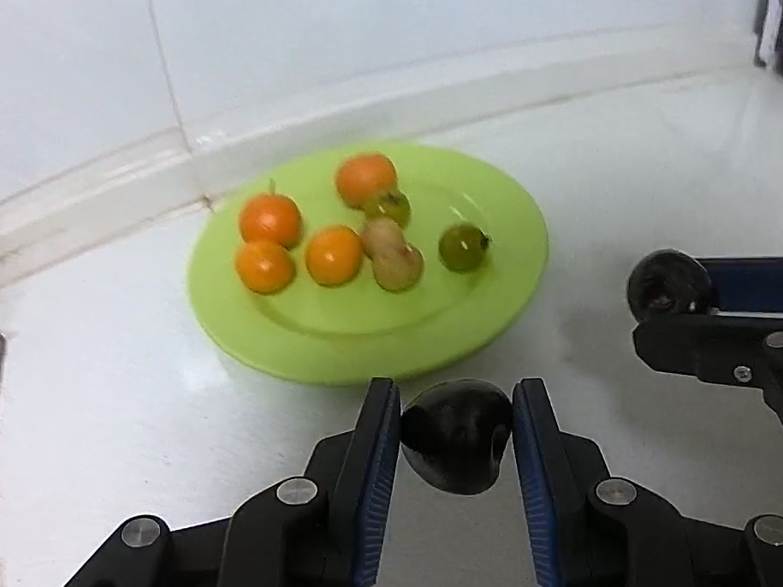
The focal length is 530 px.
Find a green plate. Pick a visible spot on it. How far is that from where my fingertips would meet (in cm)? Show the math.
Where the fingertips would meet: pixel (454, 397), depth ≈ 13.1 cm
Green plate: pixel (349, 334), depth ≈ 26.9 cm
Forward = object depth - fingertip depth = 26.9 - 13.1 = 13.8 cm
Right of the fingertips ≈ -5.5 cm
Down from the fingertips ≈ 0.4 cm
Straight-line distance = √(forward² + right² + down²) = √(13.8² + (-5.5)² + 0.4²) = 14.9 cm
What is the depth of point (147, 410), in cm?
23.6
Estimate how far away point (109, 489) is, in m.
0.198
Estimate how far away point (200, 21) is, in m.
0.308
